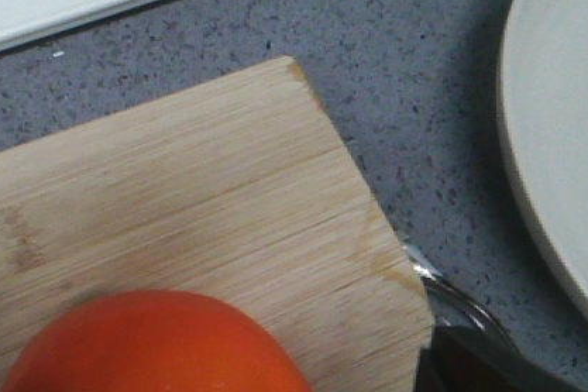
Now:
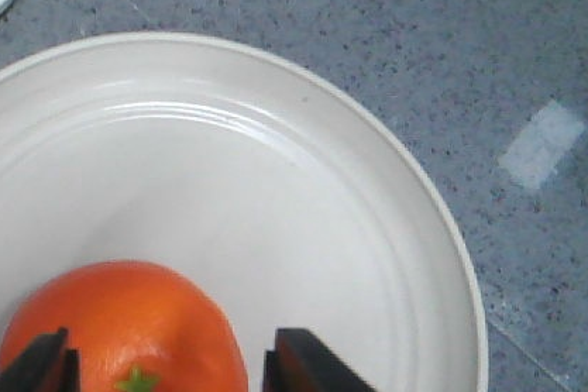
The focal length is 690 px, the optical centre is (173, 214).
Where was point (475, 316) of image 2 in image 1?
out of view
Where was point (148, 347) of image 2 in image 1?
moved
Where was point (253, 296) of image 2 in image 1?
out of view
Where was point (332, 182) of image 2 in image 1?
out of view
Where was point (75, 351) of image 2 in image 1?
on the gripper
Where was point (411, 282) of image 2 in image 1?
out of view
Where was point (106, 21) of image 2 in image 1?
out of view
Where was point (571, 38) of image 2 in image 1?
out of view
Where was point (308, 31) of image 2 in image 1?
out of view
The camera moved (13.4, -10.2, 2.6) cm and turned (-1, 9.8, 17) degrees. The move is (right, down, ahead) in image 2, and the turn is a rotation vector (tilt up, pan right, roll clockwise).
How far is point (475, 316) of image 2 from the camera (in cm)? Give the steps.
In image 1: out of view, so can't triangulate
Depth ~ 22.9 cm
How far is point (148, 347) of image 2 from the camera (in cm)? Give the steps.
In image 1: it moved, so can't triangulate
Depth ~ 17.2 cm
